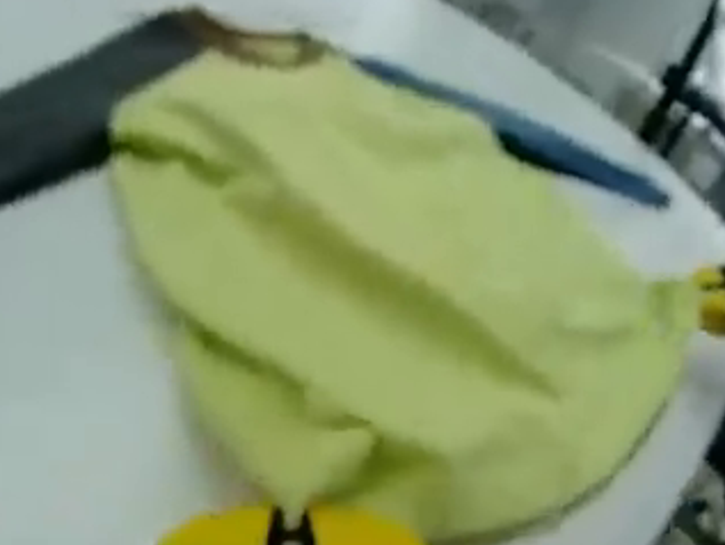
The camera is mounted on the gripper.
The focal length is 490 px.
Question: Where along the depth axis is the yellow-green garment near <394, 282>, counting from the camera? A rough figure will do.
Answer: 21cm.

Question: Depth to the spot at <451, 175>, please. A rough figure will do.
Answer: 32cm.

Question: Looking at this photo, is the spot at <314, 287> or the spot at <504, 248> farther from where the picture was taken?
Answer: The spot at <504, 248>.

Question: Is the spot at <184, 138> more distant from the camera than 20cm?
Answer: Yes.

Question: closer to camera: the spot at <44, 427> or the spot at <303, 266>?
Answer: The spot at <44, 427>.

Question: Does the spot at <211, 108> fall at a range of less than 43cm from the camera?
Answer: Yes.

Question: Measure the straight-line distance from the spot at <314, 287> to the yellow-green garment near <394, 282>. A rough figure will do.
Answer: 4cm.

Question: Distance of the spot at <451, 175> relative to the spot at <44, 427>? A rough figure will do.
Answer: 28cm.

